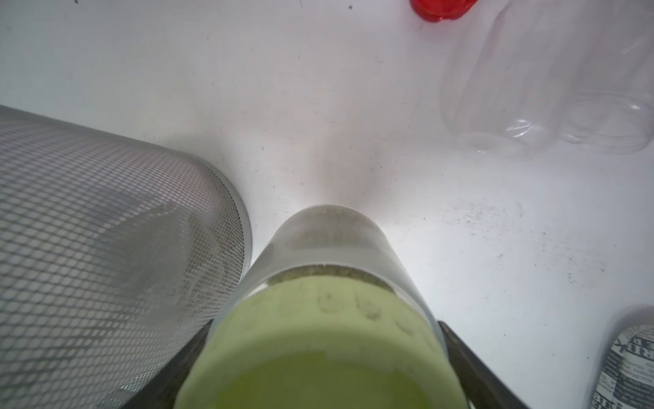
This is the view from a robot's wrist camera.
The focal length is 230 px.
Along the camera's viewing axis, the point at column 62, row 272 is nine centimetres out.
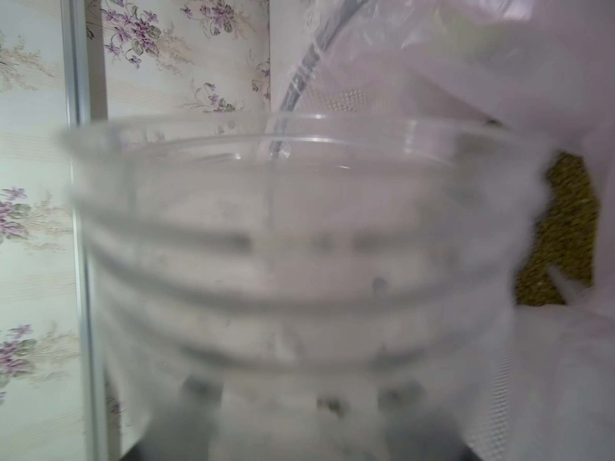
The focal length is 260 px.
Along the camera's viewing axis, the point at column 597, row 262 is twenty-three centimetres out.
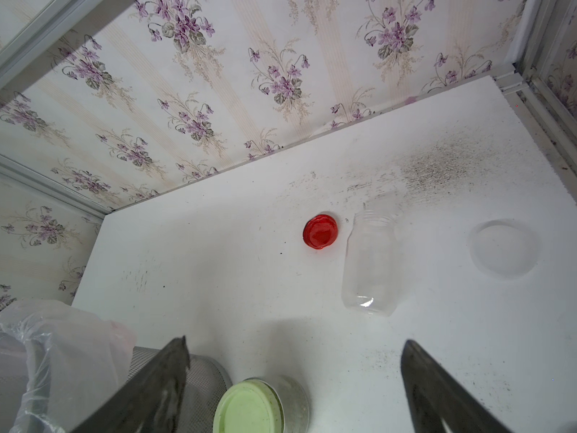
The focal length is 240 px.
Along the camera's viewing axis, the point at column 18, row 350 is twenty-seven centimetres out.
